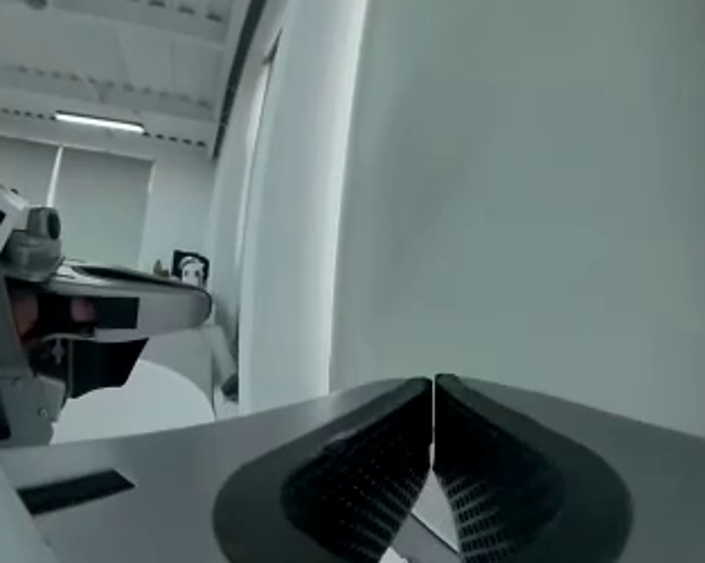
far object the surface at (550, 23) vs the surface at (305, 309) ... surface at (305, 309)
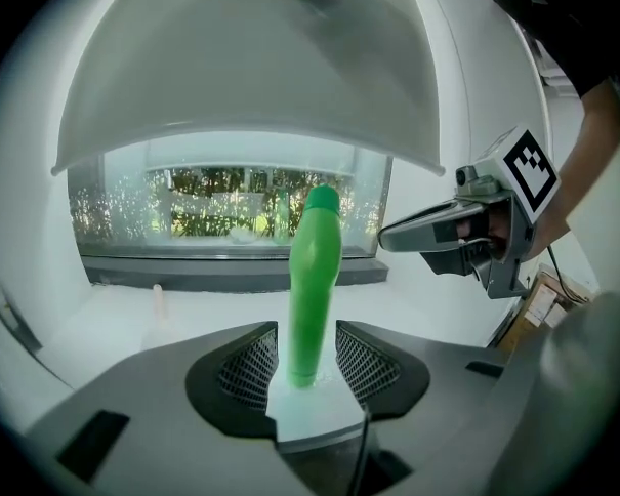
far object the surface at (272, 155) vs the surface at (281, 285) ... surface at (272, 155)
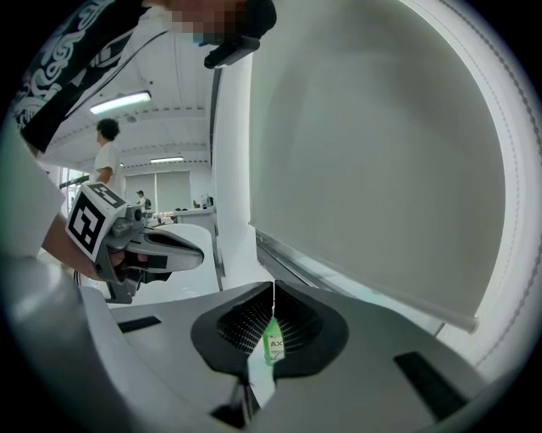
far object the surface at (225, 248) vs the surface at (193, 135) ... surface at (193, 135)
